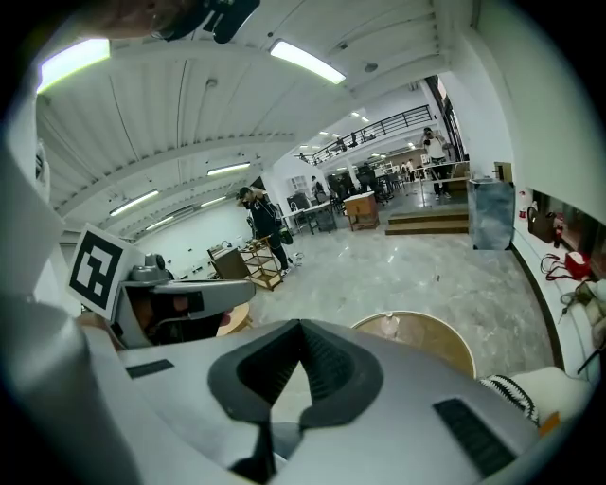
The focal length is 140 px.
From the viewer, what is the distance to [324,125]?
9.463ft

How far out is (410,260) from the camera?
153.7 centimetres

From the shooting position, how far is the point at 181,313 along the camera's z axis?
3.70 inches

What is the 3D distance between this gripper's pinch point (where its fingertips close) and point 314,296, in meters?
1.647

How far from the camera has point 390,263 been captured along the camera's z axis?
1658 millimetres

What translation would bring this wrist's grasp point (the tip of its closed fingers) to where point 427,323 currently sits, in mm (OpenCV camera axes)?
(582, 297, 384)

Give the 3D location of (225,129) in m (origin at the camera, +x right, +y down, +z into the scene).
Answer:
(-1.392, -2.137, 1.956)

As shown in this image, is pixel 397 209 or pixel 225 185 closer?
pixel 397 209

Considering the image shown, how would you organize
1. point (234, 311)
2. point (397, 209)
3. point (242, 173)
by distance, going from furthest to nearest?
1. point (242, 173)
2. point (397, 209)
3. point (234, 311)

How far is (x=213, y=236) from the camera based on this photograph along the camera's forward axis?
4940 millimetres

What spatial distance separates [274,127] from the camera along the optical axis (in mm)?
2569

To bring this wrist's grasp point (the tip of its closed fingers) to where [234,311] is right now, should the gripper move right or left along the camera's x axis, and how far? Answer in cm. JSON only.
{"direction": "left", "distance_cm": 59.1}

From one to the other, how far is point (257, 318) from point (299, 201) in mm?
3931

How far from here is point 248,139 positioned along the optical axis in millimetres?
2539

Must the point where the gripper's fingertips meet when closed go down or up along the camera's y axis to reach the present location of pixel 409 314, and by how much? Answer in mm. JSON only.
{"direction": "down", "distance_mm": 273}

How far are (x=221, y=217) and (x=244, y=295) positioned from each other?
590.2 centimetres

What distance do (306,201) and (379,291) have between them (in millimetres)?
3970

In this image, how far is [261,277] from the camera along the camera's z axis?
2370 millimetres

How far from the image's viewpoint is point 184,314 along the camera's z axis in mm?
95

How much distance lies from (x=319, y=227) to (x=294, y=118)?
9.596 ft

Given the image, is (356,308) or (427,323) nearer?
(427,323)

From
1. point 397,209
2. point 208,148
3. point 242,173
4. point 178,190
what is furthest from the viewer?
point 242,173

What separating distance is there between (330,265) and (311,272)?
1.032 ft

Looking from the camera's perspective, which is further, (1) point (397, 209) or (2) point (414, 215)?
(1) point (397, 209)

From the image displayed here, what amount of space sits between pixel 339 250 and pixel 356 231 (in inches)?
34.97

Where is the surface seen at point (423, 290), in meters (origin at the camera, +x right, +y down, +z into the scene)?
(1.142, 0.403, 1.091)

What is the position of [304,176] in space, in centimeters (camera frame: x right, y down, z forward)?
(5.1, -279.1, 526.7)
